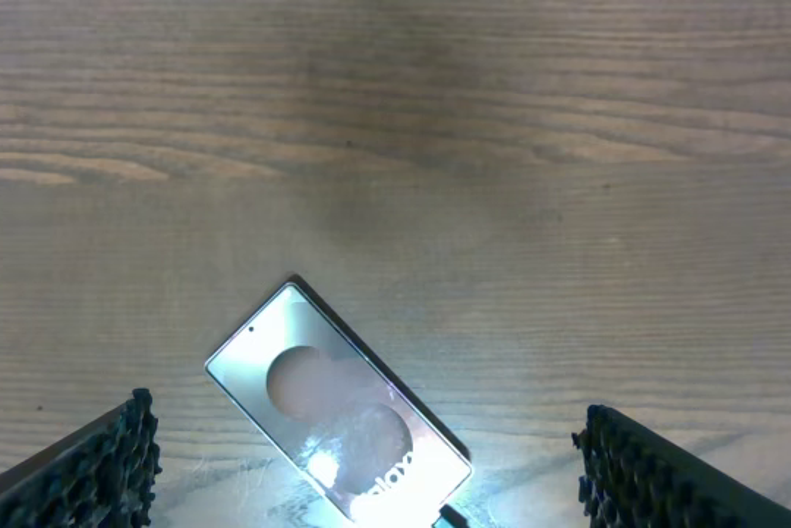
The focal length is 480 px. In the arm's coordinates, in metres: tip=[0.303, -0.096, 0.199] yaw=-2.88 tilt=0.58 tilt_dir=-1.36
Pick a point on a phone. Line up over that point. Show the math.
Phone: at (311, 386)
Going straight down, the gripper lands at: (368, 357)
Offset right in the picture ~ -0.035 m
Offset up in the picture ~ -0.020 m
Picture right, in the arm's axes = (cos(yaw), sin(yaw)) = (cos(-2.88), sin(-2.88)) = (-0.966, -0.259)
Picture up, in the arm's axes = (-sin(yaw), cos(yaw)) = (0.259, -0.966)
Move = offset right * picture right + offset up * picture up = -0.035 * (-0.966, -0.259) + (-0.020) * (0.259, -0.966) = (0.029, 0.028) m
Goal = tip + move = (0.303, -0.096) + (0.029, 0.028) = (0.332, -0.068) m
Distance to move = sqrt(0.029**2 + 0.028**2) = 0.040 m
Lined up already (within 0.02 m)? 0.040 >= 0.02, so no
